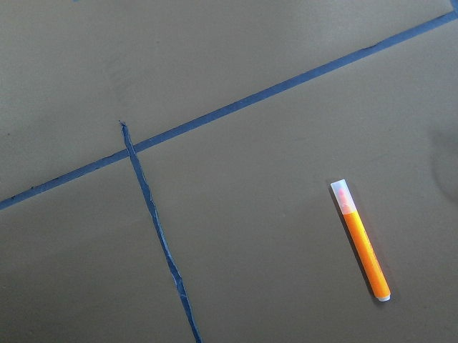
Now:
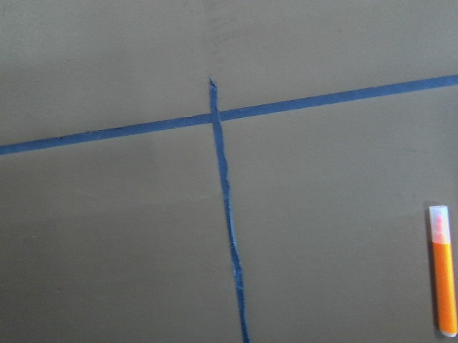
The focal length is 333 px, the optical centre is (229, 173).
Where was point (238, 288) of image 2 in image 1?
[182, 296]
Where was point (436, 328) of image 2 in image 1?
[373, 296]
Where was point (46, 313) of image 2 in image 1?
out of view
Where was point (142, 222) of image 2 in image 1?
[88, 255]
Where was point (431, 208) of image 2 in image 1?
[332, 184]
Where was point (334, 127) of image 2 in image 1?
[230, 135]
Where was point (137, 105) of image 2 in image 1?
[66, 157]
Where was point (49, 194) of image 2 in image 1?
[9, 248]
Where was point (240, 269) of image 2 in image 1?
[179, 278]
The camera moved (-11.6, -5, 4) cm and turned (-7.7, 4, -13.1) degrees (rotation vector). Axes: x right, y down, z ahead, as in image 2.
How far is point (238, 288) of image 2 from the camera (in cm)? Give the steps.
In image 1: (182, 296)
Lens distortion: small
With the camera's turn undone = (182, 296) rotated by (7.7, -4, 13.1) degrees = (139, 233)
Shift in x = 139 - 238 = -99 px
Pixels from centre = 139 - 229 = -90 px
Depth = (focal length × move right - pixels from centre × move ahead) / shift = (333 × (-11.6) - (-90) × 4) / (-99) = (-3862.8 - (-360)) / (-99) = -3502.8 / (-99) = 35.4 cm
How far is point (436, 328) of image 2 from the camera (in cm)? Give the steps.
In image 1: (373, 296)
Lens distortion: small
With the camera's turn undone = (373, 296) rotated by (7.7, -4, 13.1) degrees = (316, 270)
Shift in x = 316 - 436 = -120 px
Pixels from centre = 316 - 229 = 87 px
Depth = (focal length × move right - pixels from centre × move ahead) / shift = (333 × (-11.6) - 87 × 4) / (-120) = (-3862.8 - 348) / (-120) = -4210.8 / (-120) = 35.1 cm
